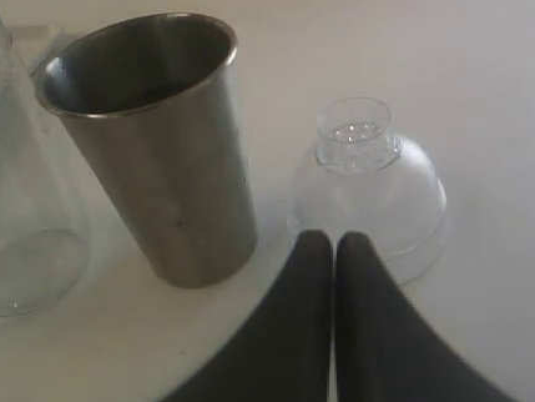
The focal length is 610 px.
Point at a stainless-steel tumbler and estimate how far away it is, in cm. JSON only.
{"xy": [140, 91], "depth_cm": 31.9}
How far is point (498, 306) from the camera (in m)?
0.300
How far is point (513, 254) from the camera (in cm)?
32.5
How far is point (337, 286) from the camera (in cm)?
9.7
